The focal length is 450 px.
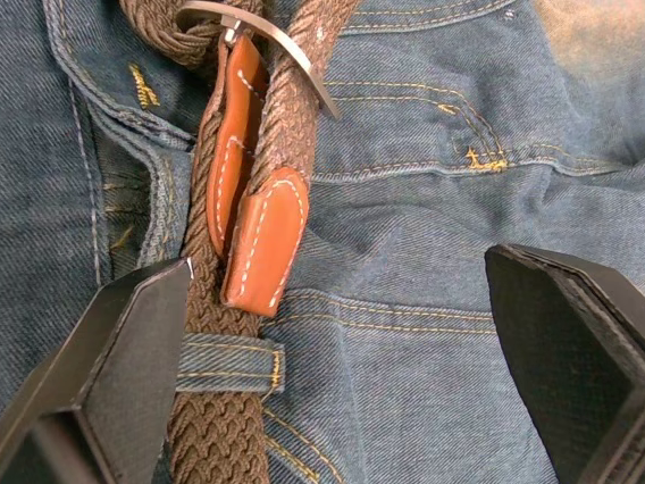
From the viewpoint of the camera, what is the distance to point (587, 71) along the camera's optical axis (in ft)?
0.838

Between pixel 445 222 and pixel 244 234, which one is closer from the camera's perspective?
pixel 244 234

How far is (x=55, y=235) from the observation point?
110mm

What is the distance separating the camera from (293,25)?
0.119m

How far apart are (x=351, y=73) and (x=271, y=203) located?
3.37 inches

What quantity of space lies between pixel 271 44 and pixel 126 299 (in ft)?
0.263

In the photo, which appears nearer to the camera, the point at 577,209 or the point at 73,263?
the point at 73,263

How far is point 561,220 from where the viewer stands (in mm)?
208

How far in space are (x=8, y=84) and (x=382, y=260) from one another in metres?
0.123

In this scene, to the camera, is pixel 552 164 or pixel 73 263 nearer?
pixel 73 263

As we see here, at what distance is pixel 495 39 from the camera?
0.661 ft

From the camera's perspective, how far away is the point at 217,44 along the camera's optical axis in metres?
0.123

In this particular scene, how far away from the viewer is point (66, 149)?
0.386 feet

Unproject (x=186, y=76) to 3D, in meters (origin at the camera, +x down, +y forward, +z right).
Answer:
(-0.051, 0.138, -0.042)

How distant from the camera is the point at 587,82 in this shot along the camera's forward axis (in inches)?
9.92

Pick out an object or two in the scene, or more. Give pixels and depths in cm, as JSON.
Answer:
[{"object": "braided belt", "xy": [215, 437], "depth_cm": 10.3}, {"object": "buckle", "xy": [259, 40], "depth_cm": 12.2}]

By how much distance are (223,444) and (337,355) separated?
0.044 meters

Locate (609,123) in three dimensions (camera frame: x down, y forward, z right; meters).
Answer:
(-0.066, 0.252, 0.160)
